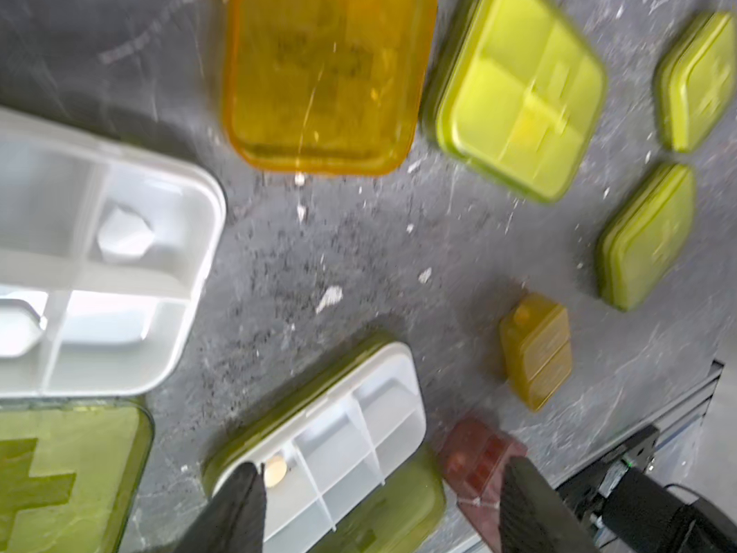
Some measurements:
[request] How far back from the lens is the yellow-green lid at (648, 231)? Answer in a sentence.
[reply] Measured from the camera, the yellow-green lid at (648, 231) is 30.8 centimetres away.
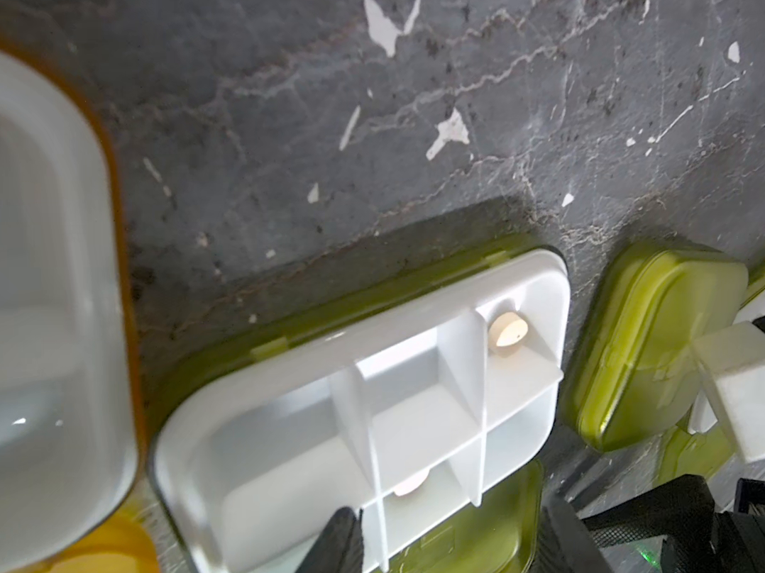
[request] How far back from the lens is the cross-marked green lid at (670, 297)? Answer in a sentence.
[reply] Measured from the camera, the cross-marked green lid at (670, 297) is 14.9 centimetres away.
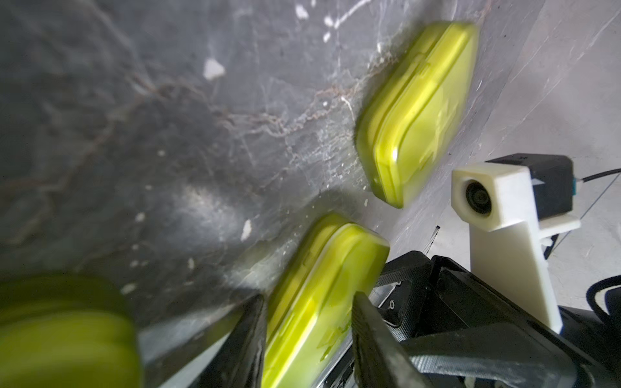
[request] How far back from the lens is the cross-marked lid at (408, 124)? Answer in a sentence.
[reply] Measured from the camera, the cross-marked lid at (408, 124) is 8.2 centimetres away.
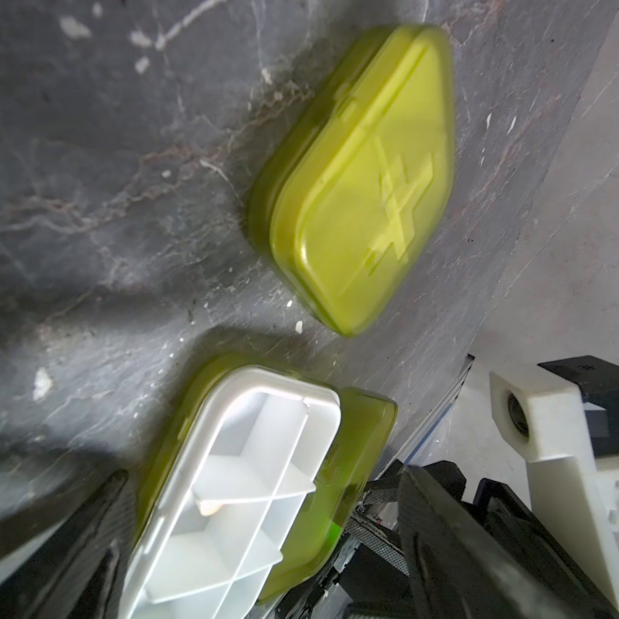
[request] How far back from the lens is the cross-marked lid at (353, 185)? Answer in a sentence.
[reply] Measured from the camera, the cross-marked lid at (353, 185) is 8.3 centimetres away.
